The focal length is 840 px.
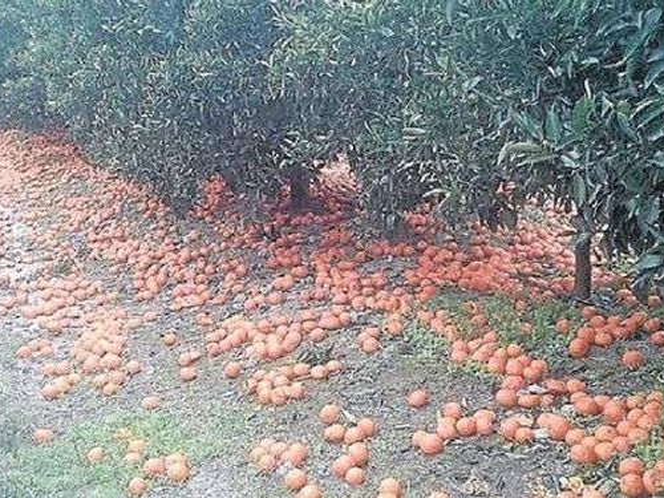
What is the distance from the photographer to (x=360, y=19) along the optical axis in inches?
164

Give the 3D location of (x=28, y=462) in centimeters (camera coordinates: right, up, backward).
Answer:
(-123, -87, -346)

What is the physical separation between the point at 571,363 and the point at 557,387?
0.28m

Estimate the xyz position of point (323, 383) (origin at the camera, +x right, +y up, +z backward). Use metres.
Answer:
(-0.04, -0.59, -3.71)

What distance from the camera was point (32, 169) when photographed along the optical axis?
10125 millimetres

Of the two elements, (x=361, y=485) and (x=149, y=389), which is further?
(x=149, y=389)

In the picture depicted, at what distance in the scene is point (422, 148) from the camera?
3891mm

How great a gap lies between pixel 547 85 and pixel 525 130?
0.22m

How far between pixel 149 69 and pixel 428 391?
323 centimetres

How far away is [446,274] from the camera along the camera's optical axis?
451 cm

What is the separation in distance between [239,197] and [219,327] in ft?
4.68

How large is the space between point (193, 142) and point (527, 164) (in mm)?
2785

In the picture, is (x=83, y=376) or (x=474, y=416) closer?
(x=474, y=416)

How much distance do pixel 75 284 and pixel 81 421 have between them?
2.00m

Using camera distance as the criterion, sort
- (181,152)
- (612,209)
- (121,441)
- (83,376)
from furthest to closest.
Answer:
1. (181,152)
2. (83,376)
3. (121,441)
4. (612,209)

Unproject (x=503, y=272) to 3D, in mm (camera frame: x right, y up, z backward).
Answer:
(944, -131, -4605)

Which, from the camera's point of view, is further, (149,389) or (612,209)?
(149,389)

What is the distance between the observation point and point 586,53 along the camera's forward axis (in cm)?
295

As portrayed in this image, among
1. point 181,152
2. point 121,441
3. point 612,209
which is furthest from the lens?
point 181,152

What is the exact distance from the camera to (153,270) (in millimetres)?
5709

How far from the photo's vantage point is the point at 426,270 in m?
4.58

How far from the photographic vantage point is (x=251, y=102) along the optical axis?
5.14m

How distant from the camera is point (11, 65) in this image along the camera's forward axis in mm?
11303
